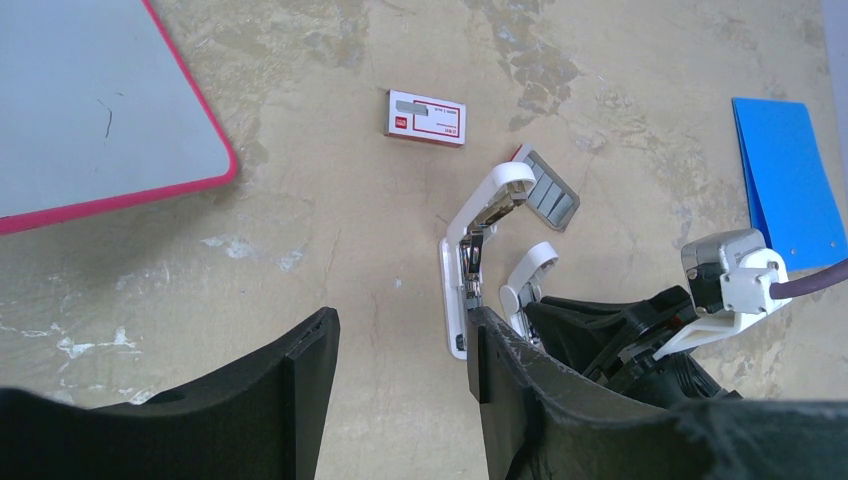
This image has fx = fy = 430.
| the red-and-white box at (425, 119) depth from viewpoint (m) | 0.36 |
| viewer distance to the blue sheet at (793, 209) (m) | 0.55 |
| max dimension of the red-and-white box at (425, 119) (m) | 0.07 |
